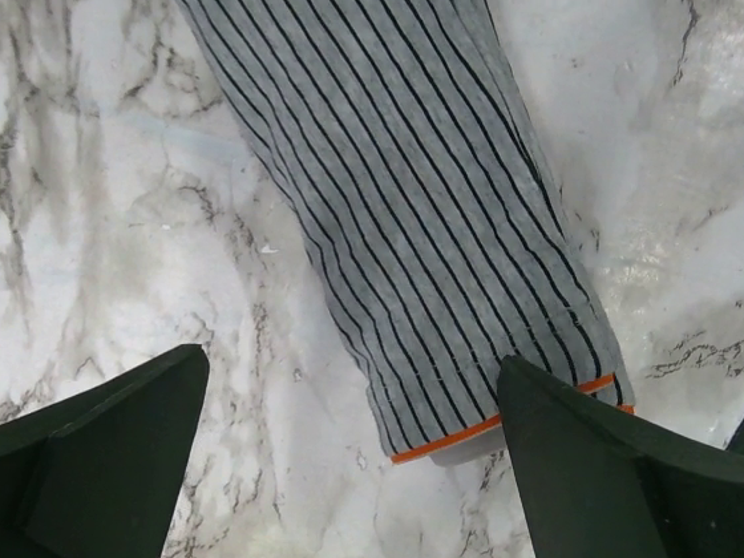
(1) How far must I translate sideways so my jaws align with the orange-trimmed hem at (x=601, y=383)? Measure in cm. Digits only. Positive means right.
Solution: 7.2
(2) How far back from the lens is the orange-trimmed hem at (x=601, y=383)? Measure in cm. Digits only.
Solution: 14.3
